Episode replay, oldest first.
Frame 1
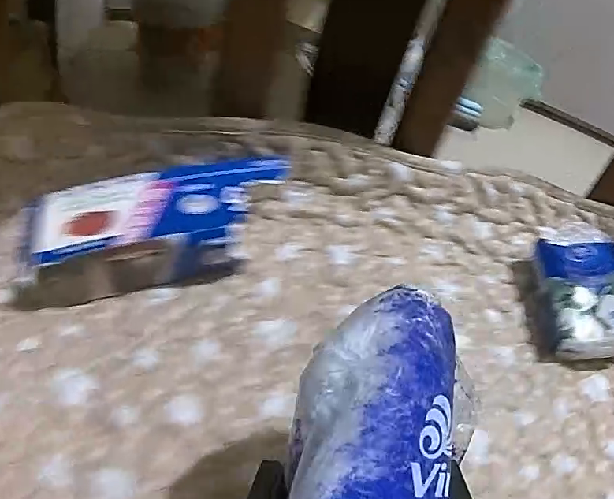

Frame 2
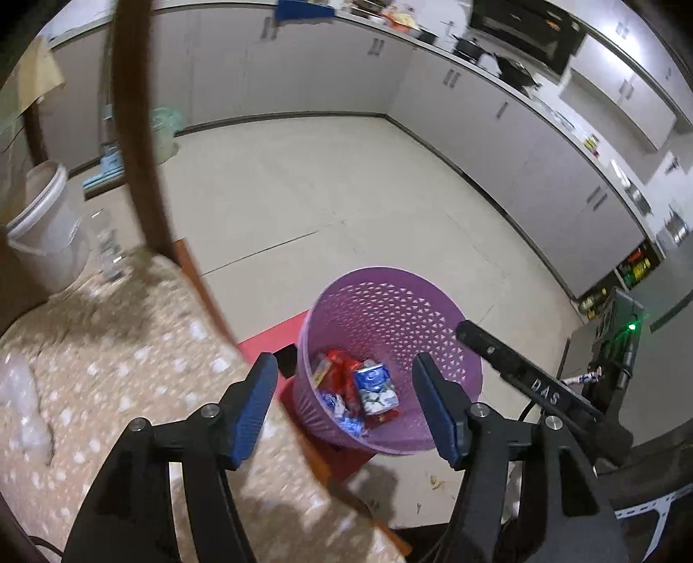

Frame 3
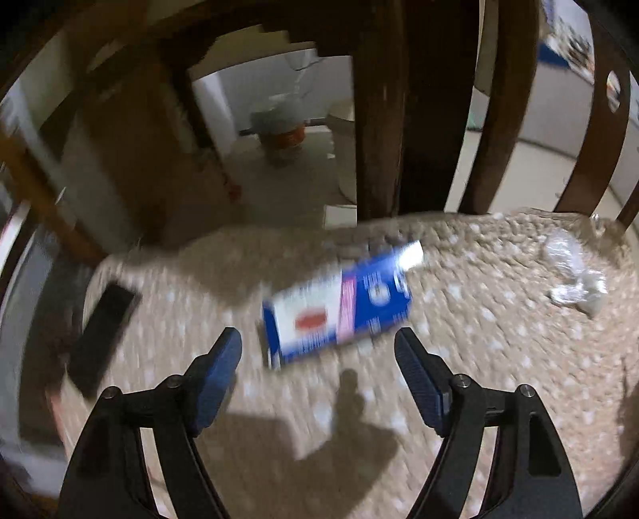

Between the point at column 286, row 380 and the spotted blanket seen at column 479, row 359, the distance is 6.0 in.
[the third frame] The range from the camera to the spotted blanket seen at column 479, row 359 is 6.0 in.
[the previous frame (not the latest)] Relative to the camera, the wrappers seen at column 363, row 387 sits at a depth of 15.5 in.
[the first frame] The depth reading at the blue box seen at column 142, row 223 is 8.1 in.
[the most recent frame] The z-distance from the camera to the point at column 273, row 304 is 7.0 in.
